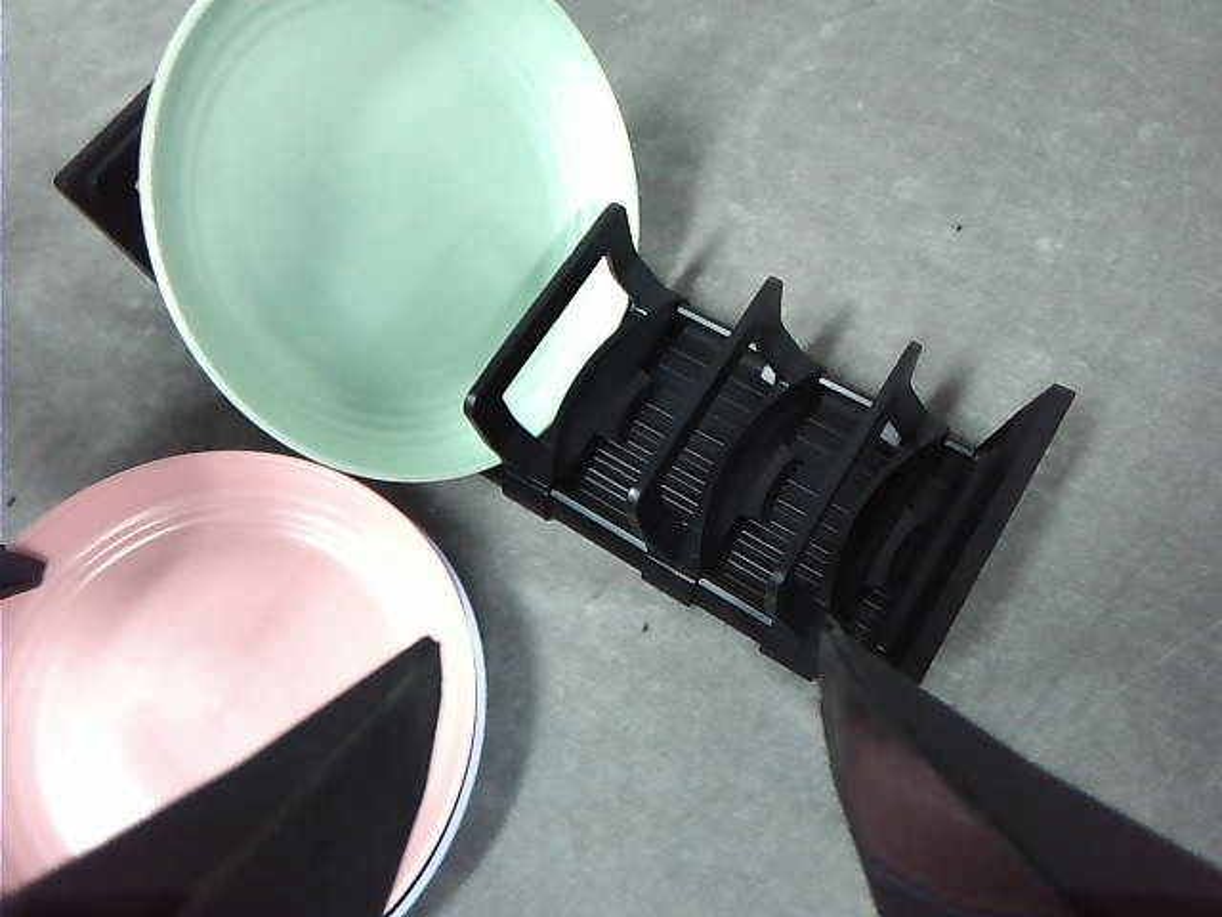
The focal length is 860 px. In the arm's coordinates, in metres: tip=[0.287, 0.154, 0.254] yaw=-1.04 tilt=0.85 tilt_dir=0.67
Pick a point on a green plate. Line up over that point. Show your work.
Green plate: pixel (373, 218)
Going straight down, the gripper lands at: (710, 807)
Offset right in the picture ≈ -0.119 m
Offset up in the picture ≈ 0.201 m
Picture right, in the arm's axes = (cos(yaw), sin(yaw)) = (cos(-1.04), sin(-1.04)) = (0.506, -0.862)
Picture up, in the arm's axes = (-sin(yaw), cos(yaw)) = (0.862, 0.506)
Move = offset right × picture right + offset up × picture up = -0.119 × (0.506, -0.862) + 0.201 × (0.862, 0.506) = (0.113, 0.204) m
New position = tip + move = (0.287, 0.154) + (0.113, 0.204) = (0.400, 0.358) m
Distance to move = √(0.113² + 0.204²) = 0.233 m
Lined up already (within 0.02 m)? 0.233 ≥ 0.02, so no
